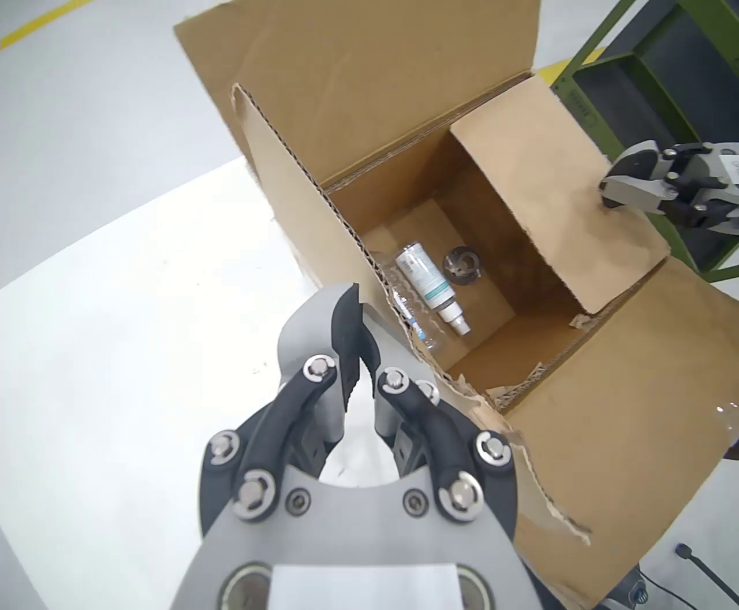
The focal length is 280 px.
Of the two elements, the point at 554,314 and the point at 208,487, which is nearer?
the point at 208,487

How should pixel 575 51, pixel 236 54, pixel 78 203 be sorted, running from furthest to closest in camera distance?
1. pixel 575 51
2. pixel 78 203
3. pixel 236 54

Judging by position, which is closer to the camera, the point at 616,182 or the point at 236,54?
the point at 236,54

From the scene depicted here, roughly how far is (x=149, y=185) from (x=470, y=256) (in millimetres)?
1156

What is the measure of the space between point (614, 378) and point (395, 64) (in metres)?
0.296

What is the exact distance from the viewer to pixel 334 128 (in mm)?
204

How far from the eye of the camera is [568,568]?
6.14 inches

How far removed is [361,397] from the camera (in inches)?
14.31

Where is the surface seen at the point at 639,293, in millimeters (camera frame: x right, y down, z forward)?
(260, -13, 240)

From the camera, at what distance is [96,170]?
0.954 meters

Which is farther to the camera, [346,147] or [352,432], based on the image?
[352,432]

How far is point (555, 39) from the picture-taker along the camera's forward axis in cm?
133.4

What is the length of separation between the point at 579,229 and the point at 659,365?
0.441 feet

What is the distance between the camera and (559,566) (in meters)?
0.158

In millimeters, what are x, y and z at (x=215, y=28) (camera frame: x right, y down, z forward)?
(-78, -150, 136)

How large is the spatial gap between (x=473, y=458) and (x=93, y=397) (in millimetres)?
452

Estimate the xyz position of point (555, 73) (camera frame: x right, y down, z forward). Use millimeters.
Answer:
(998, -1185, 1288)

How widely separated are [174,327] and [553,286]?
1.573 feet

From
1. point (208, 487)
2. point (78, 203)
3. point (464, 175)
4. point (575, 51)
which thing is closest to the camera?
point (208, 487)

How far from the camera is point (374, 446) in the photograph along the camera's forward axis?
0.355 meters

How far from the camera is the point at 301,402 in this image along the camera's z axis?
80 mm

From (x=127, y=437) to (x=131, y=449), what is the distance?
1.5 cm

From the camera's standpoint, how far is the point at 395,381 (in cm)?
8.7
